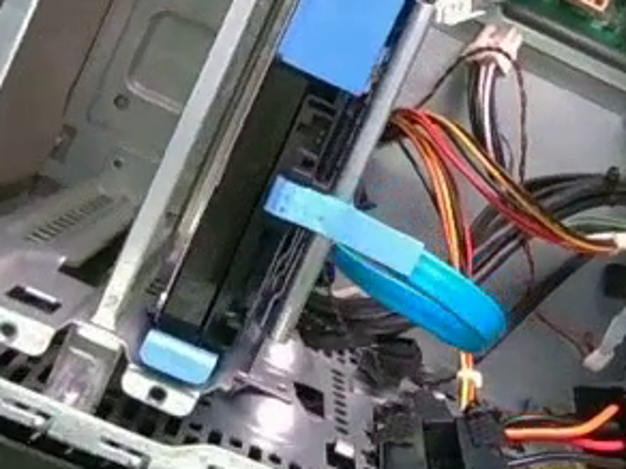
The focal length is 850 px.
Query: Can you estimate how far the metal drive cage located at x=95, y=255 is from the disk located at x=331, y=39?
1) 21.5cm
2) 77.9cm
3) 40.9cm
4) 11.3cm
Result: 4
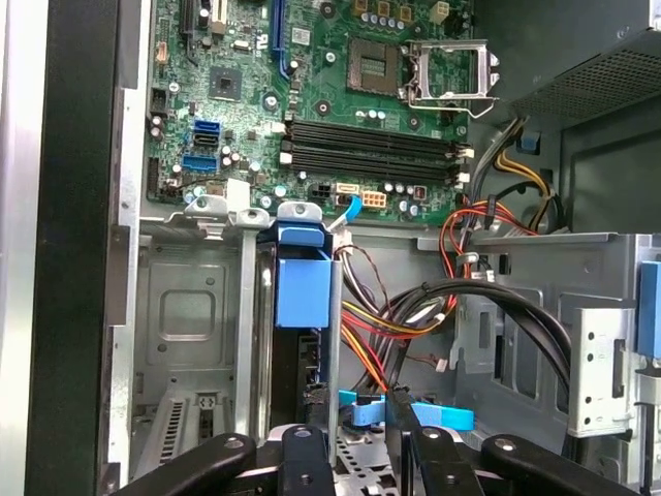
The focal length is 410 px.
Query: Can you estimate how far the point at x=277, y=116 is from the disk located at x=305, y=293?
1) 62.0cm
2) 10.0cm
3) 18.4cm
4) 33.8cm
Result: 3
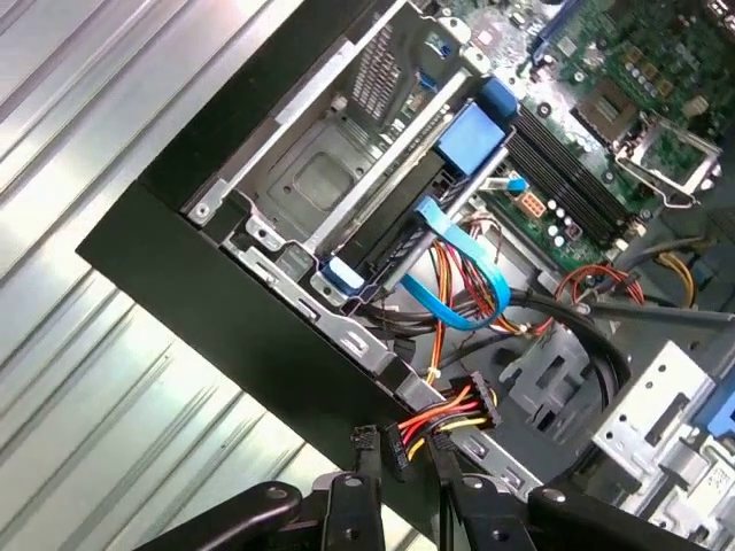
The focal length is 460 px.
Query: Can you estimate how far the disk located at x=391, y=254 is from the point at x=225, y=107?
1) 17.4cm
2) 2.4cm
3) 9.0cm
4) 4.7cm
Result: 3
